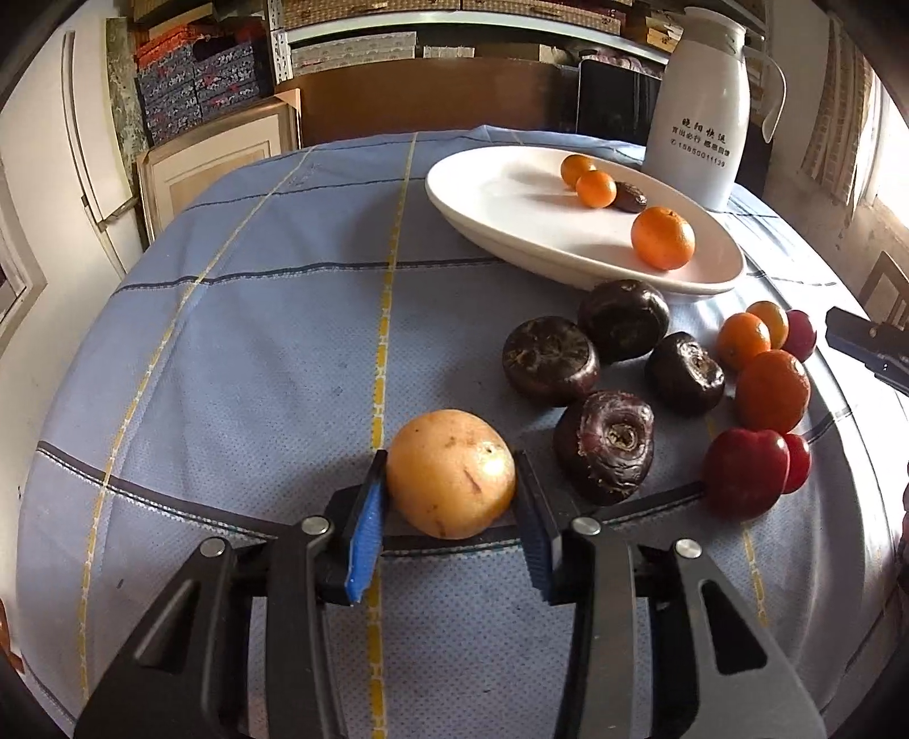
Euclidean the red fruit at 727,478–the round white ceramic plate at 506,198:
26 cm.
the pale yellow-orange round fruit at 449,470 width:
4 cm.
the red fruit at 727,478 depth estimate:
10 cm.
